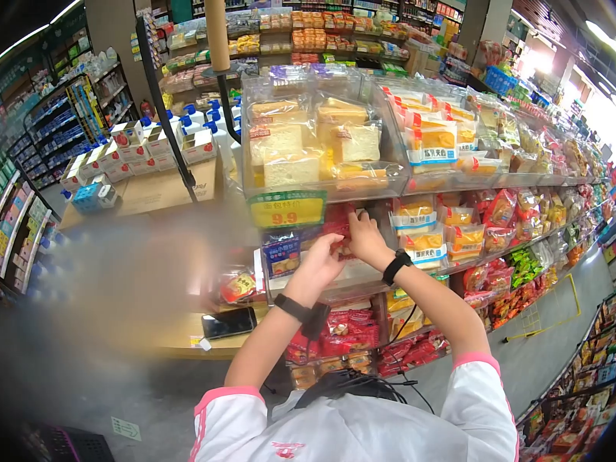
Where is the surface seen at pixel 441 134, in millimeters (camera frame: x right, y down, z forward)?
(268, -189, 392)

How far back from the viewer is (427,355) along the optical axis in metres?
0.713

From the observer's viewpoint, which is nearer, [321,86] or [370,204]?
[321,86]

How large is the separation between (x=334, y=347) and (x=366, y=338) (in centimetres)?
9.3

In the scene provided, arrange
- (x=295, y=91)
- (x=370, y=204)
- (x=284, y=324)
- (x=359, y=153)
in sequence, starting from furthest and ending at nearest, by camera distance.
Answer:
(x=370, y=204)
(x=295, y=91)
(x=359, y=153)
(x=284, y=324)

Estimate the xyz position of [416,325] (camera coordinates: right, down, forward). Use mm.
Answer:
(344, 305, 660)

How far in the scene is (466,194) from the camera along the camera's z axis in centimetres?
60.9

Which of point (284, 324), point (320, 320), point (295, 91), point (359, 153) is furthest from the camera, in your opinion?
point (295, 91)

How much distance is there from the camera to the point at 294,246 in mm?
523

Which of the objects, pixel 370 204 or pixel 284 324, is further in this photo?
pixel 370 204

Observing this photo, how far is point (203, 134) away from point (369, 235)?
545 mm

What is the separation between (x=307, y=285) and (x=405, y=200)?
12.66 inches

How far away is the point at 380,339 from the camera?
63.9 cm

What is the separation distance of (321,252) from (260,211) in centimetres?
13.0

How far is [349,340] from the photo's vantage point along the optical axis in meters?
0.611

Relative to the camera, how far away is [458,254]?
0.536 m

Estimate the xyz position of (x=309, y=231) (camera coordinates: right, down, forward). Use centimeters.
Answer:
(0.4, 0.2, 54.4)

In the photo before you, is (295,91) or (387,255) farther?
(295,91)

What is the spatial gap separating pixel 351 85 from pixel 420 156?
0.283 meters

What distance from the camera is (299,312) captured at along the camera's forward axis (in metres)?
0.374

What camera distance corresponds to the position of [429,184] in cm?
43.1

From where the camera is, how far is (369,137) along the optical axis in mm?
453

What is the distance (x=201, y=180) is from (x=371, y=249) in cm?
47.7
